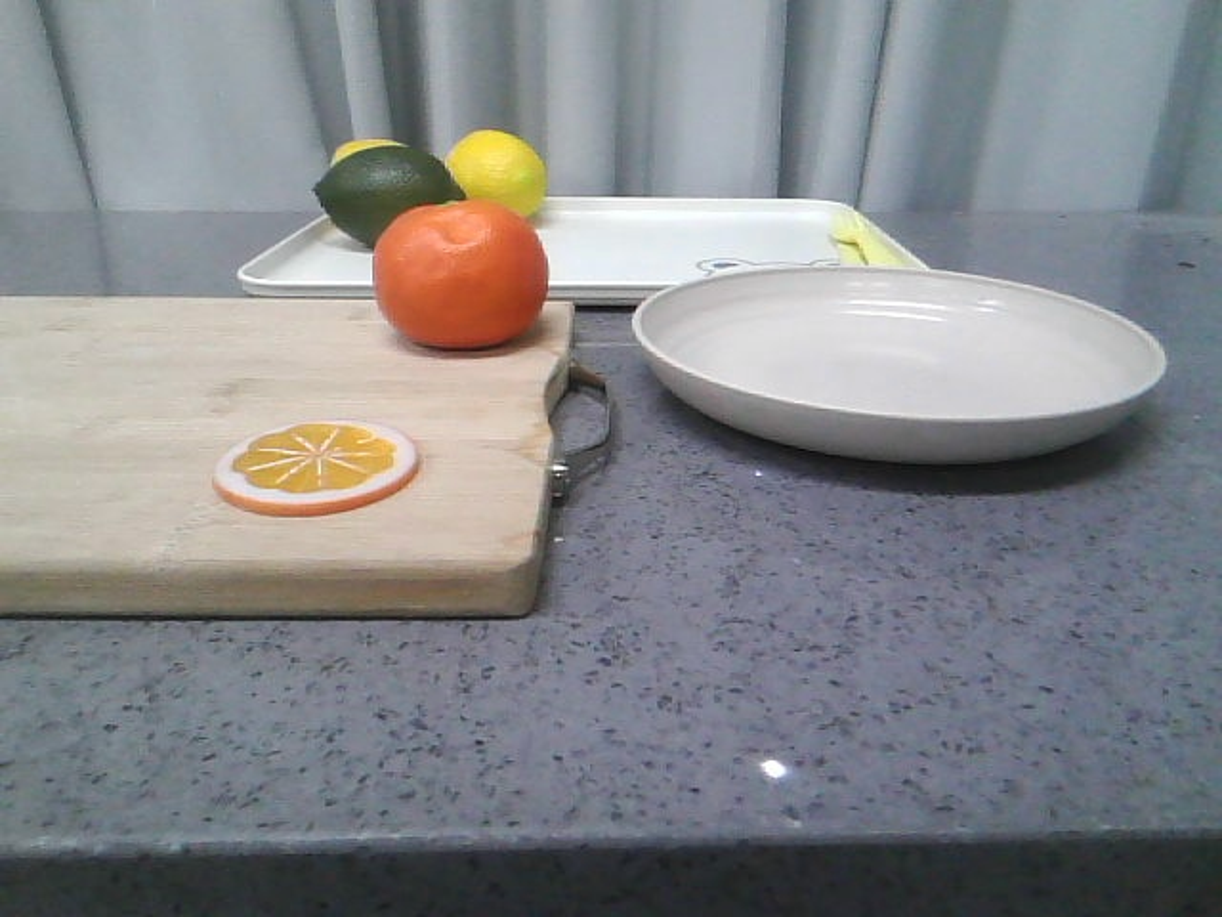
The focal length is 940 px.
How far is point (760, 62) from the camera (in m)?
0.715
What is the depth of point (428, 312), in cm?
35.7
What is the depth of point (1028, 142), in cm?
78.5
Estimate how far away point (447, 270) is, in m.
0.352
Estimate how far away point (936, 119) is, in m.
0.760
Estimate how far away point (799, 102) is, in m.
0.769
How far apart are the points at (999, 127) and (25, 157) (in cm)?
78.9
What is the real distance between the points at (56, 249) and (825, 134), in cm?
62.1
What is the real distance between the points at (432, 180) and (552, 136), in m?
0.192
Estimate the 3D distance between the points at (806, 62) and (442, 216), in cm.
50.6
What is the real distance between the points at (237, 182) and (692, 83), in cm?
36.9
